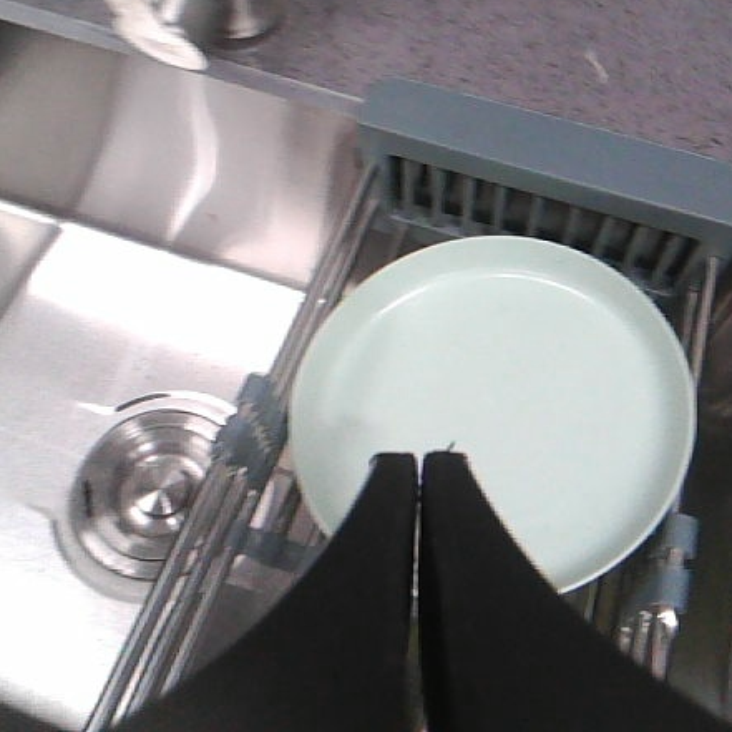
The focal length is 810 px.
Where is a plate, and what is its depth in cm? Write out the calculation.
Pixel: (507, 351)
Edge pixels: (306, 354), (691, 450)
Span in the image = sqrt((691 - 306)**2 + (450 - 354)**2) = 397 px
Physical span ~ 17.4 cm
Distance from the camera = focal length * physical span / span in the image = 810 * 17.4 / 397 = 35.5 cm
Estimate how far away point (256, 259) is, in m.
0.56
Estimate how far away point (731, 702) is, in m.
0.28
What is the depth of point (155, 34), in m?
0.36
